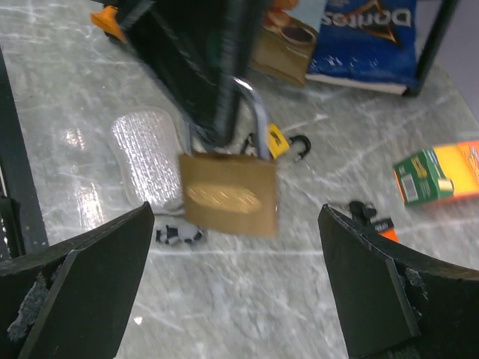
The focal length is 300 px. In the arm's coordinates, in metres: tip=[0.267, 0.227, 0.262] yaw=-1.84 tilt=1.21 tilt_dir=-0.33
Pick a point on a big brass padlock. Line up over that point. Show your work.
Big brass padlock: pixel (230, 190)
Spot straight below the gripper: (227, 227)
Error right in the image ~ 0.000 m
Error up in the image ~ 0.021 m
Image right, in the arm's axes = (cos(yaw), sin(yaw)) = (cos(-1.84), sin(-1.84)) = (-0.266, -0.964)
Image up, in the arm's axes = (-sin(yaw), cos(yaw)) = (0.964, -0.266)
Move = error right * image right + error up * image up = 0.000 * (-0.266, -0.964) + 0.021 * (0.964, -0.266) = (0.020, -0.006) m
Goal = tip + move = (0.267, 0.227) + (0.020, -0.006) = (0.287, 0.221) m
Length of the move = sqrt(0.020**2 + (-0.006)**2) = 0.021 m
Lined up before the move (within 0.02 m)? 0.021 >= 0.02, so no
